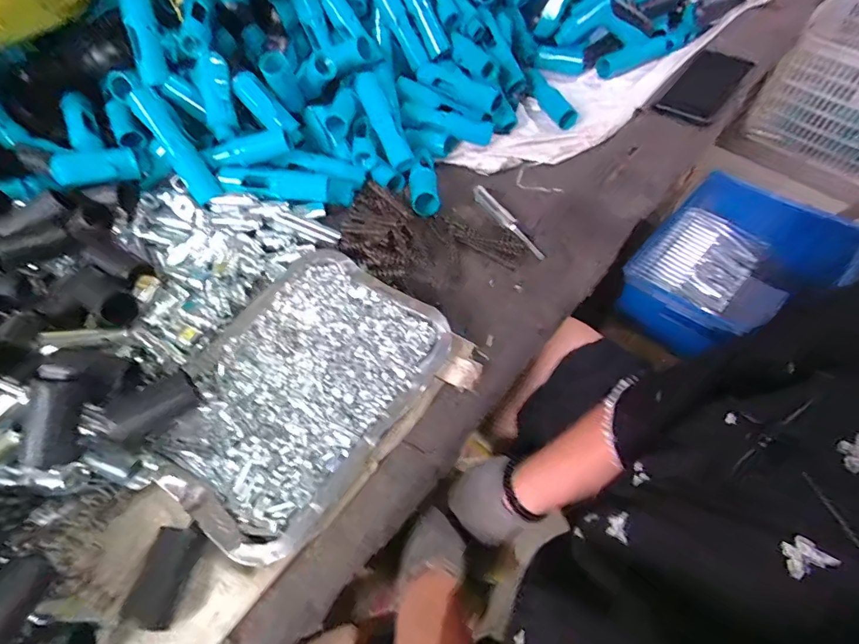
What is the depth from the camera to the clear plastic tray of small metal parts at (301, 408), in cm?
40.3
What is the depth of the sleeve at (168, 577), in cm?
32.2
